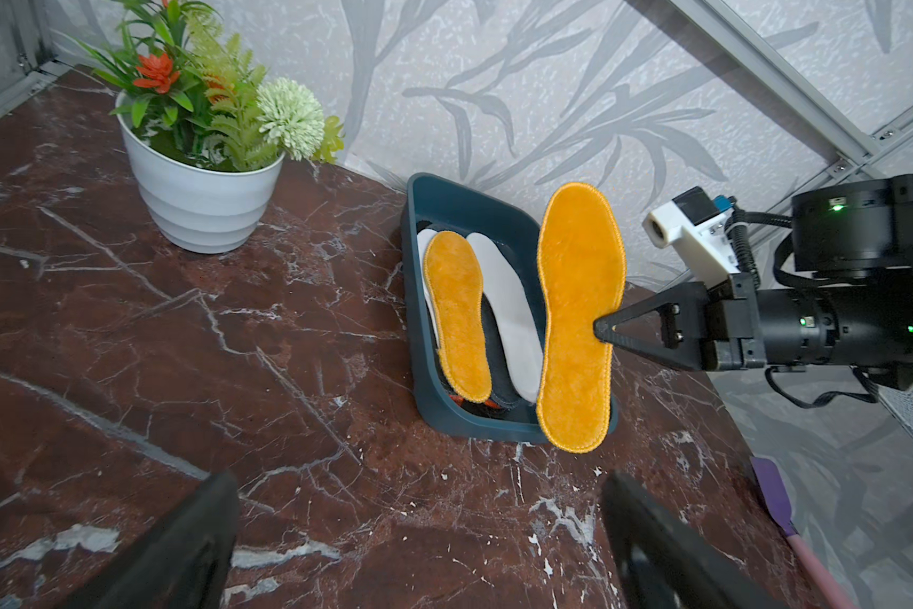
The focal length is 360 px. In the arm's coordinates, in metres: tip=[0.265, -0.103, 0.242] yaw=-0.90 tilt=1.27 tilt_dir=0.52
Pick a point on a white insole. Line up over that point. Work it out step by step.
White insole: pixel (501, 283)
Spot straight below the gripper: (271, 589)
Offset right in the image ≈ 0.205 m
Offset up in the image ≈ 0.311 m
Image right, in the arm's axes = (cos(yaw), sin(yaw)) = (cos(-0.90), sin(-0.90)) = (0.622, -0.783)
Image up, in the arm's axes = (-sin(yaw), cos(yaw)) = (0.783, 0.622)
Move = offset right · image right + offset up · image up = 0.205 · (0.622, -0.783) + 0.311 · (0.783, 0.622) = (0.371, 0.033) m
Target = tip + move = (0.265, -0.103) + (0.371, 0.033) = (0.636, -0.070) m
Distance to move = √(0.371² + 0.033²) = 0.372 m
Lined up before the move (within 0.02 m)? 0.372 ≥ 0.02, so no
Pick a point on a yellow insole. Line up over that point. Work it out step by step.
Yellow insole: pixel (580, 234)
Spot straight below the gripper: (271, 589)
Offset right in the image ≈ 0.187 m
Offset up in the image ≈ 0.246 m
Image right, in the arm's axes = (cos(yaw), sin(yaw)) = (cos(-0.90), sin(-0.90)) = (0.622, -0.783)
Image up, in the arm's axes = (-sin(yaw), cos(yaw)) = (0.783, 0.622)
Move = offset right · image right + offset up · image up = 0.187 · (0.622, -0.783) + 0.246 · (0.783, 0.622) = (0.309, 0.007) m
Target = tip + move = (0.265, -0.103) + (0.309, 0.007) = (0.574, -0.096) m
Distance to move = √(0.309² + 0.007²) = 0.309 m
Lined up before the move (within 0.02 m)? 0.309 ≥ 0.02, so no
